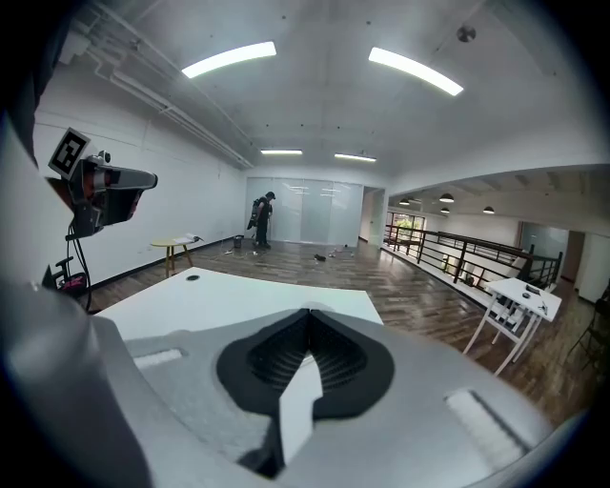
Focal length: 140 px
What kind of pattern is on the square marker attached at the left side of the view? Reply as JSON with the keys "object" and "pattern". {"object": "square marker", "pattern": "black and white blocky code"}
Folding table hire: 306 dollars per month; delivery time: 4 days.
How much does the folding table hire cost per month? 306 dollars
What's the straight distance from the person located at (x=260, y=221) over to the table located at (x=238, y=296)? 3.43 m
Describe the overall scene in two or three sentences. A wide fisheye view shows a large indoor room with white walls, long ceiling lights and a wood-look floor. Someone in dark clothes stands near the far wall, with small items scattered on the floor nearby. There are a few tables around the room, and a railing runs along the right side.
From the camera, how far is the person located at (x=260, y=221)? 3.63 m
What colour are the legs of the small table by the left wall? The legs are yellowish-brown.
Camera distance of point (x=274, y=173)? 4.57 m
